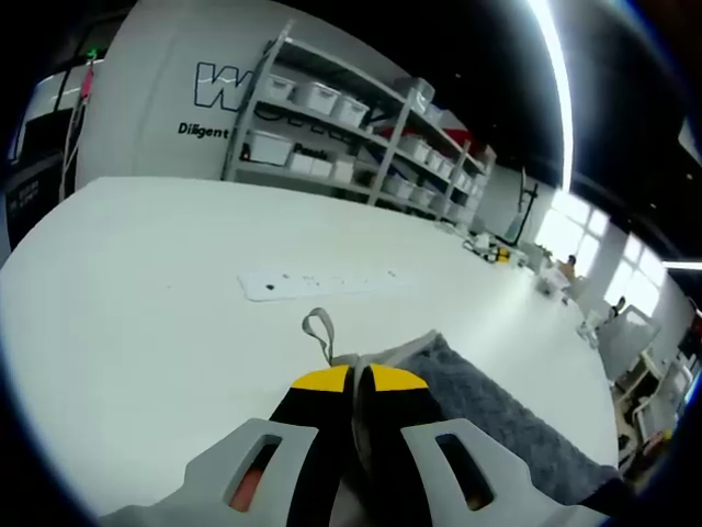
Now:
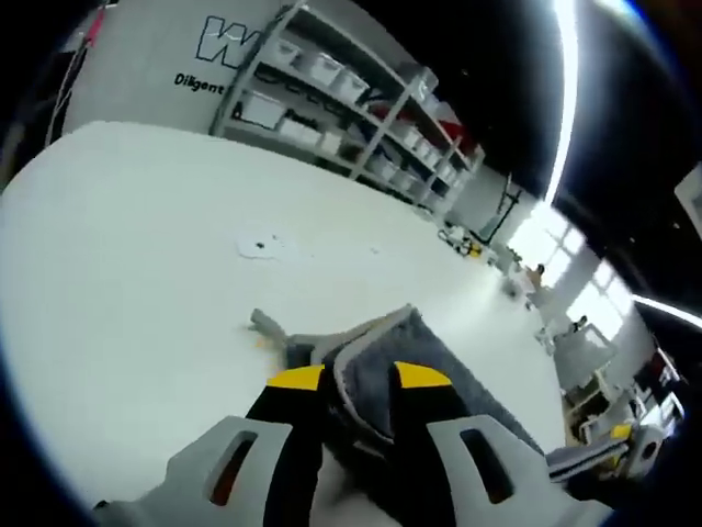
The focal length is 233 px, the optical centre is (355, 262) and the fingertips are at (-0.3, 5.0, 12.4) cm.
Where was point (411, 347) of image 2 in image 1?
[435, 371]
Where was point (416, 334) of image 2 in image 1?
[441, 359]
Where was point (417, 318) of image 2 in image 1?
[442, 344]
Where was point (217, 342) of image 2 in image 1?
[228, 383]
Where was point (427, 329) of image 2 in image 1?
[453, 353]
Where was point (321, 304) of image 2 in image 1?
[339, 339]
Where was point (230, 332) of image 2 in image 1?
[242, 374]
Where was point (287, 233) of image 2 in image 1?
[300, 270]
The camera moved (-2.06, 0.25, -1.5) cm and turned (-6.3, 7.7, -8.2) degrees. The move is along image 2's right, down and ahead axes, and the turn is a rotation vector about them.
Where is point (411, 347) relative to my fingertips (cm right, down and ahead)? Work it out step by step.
Match in image 1: (435, 371)
Lens distortion: too large to triangulate
Depth by eye ≈ 21.2 cm
Right of the camera ≈ 5.5 cm
Down from the camera ≈ 8.3 cm
Offset = (right, down, depth) - fingertips = (5.5, 8.3, 21.2) - (-0.3, 5.0, 12.4) = (5.8, 3.3, 8.8) cm
If I closed now, would that point be between the fingertips? no
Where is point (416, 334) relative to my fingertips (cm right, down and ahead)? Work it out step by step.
Match in image 1: (441, 359)
Lens distortion: too large to triangulate
Depth by eye ≈ 23.7 cm
Right of the camera ≈ 6.6 cm
Down from the camera ≈ 7.8 cm
Offset = (right, down, depth) - fingertips = (6.6, 7.8, 23.7) - (-0.3, 5.0, 12.4) = (6.9, 2.8, 11.3) cm
If I closed now, would that point be between the fingertips? no
